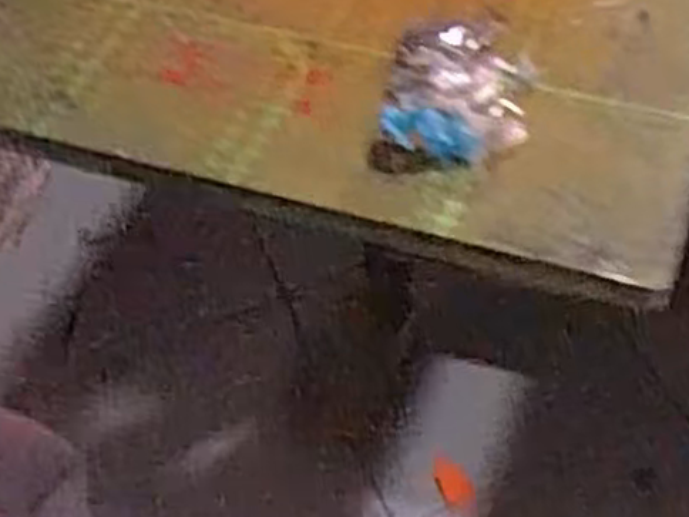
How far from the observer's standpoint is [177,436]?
1244 mm

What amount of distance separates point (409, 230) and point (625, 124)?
0.368ft

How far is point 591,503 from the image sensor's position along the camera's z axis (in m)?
1.309

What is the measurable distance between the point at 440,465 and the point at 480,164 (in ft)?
3.096

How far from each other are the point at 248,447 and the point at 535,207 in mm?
780

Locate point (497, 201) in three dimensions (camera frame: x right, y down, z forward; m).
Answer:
(0.066, -0.025, 0.468)

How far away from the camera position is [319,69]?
1.775ft

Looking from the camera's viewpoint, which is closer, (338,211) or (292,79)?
(338,211)

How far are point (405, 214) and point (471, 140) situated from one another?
1.73 inches

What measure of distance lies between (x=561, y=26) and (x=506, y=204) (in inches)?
4.74

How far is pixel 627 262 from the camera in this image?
17.61 inches

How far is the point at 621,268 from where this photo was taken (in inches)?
17.50

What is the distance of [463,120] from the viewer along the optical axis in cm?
47.3

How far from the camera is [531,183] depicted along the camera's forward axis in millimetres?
471

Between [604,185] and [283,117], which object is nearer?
[604,185]

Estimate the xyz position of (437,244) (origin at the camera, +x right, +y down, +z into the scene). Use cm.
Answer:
(4.1, -0.6, 47.5)

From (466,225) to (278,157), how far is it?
0.097 m

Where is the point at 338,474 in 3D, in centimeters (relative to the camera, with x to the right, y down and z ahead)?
(-0.5, 22.9, 118.6)

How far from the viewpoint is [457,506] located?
1.361m

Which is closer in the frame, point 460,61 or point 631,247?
point 631,247

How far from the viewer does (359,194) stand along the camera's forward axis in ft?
1.558
